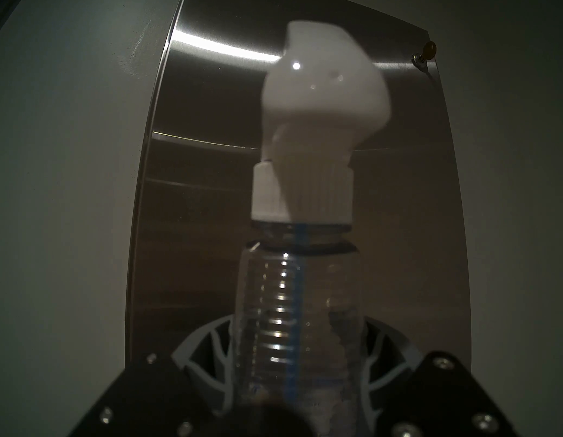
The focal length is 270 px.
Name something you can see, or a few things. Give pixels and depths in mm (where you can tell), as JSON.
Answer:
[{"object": "bottle", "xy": [297, 306]}, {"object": "steel dispenser", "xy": [196, 193], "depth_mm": 200}]

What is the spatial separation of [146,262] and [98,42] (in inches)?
10.66

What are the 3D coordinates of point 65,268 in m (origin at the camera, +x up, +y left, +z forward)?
(-0.041, 0.189, 0.210)

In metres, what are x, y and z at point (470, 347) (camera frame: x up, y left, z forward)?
(-0.129, -0.190, 0.226)

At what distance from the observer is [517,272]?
33.5 centimetres

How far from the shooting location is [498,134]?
38.9 centimetres

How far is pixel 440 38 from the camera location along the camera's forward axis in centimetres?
40.9

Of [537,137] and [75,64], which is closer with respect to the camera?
[75,64]

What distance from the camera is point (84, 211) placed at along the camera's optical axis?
8.83 inches

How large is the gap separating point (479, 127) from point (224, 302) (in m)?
0.458

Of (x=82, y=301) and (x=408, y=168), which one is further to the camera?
(x=408, y=168)

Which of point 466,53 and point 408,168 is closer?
point 408,168

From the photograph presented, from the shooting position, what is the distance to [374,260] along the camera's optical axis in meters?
0.221

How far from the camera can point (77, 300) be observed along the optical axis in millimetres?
207

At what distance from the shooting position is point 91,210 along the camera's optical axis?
0.226 metres

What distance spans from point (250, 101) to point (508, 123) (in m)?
0.476

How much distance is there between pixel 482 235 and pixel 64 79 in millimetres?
549

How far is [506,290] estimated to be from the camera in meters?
0.323
